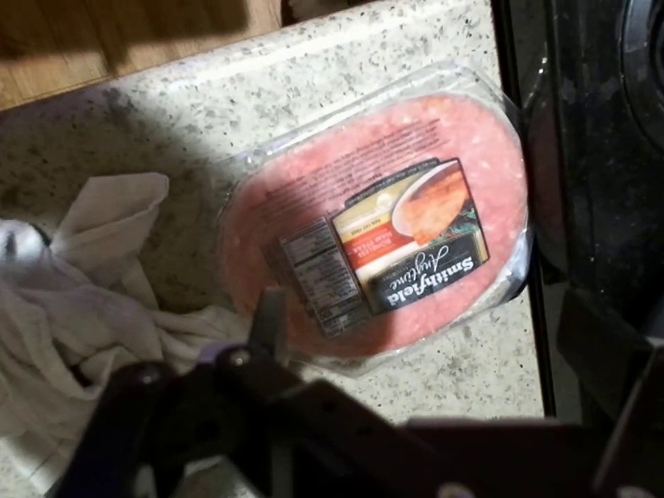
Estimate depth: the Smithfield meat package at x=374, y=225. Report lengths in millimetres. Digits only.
338
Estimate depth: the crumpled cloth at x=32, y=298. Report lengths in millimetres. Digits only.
258
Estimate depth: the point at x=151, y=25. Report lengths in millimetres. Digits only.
1041
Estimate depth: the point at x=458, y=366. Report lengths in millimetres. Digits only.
412
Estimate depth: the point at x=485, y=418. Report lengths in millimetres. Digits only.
436
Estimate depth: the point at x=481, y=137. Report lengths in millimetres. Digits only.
340
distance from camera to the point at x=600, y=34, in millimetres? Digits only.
307
